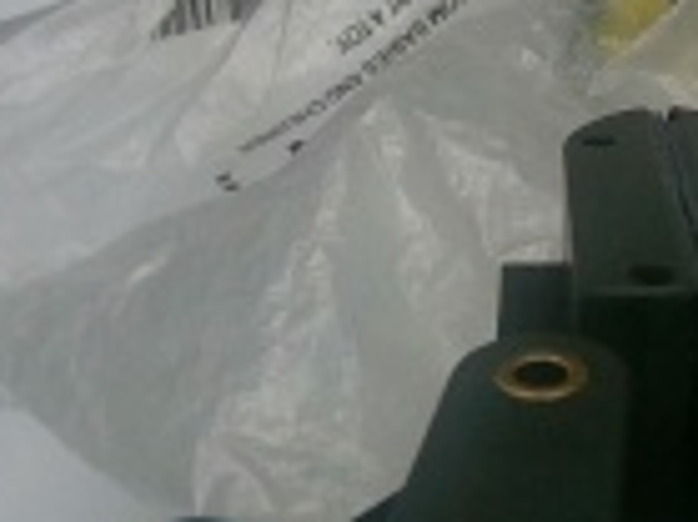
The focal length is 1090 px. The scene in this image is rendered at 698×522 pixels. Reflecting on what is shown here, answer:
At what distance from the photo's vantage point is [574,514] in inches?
2.53

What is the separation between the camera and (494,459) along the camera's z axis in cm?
7.0

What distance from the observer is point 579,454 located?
0.229ft

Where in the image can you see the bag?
(283, 208)

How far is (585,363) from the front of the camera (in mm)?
79
